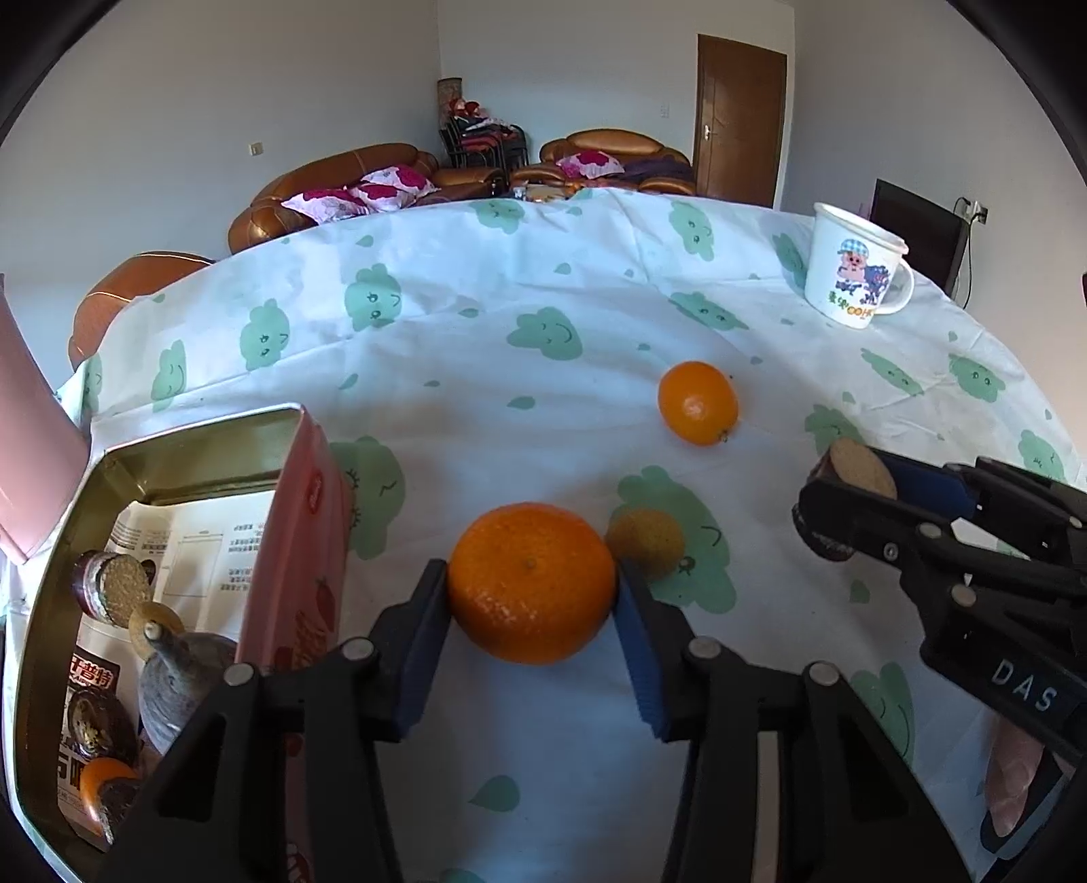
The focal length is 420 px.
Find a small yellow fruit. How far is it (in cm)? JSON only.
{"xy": [646, 542], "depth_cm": 12.5}
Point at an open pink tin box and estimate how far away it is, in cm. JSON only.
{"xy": [299, 544], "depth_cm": 11.2}
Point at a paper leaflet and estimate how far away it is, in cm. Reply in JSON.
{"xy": [198, 551], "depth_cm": 14.2}
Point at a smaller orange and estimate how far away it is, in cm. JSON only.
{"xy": [698, 403], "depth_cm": 16.7}
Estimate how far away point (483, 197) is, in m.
2.700
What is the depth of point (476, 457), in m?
0.177
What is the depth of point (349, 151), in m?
2.166
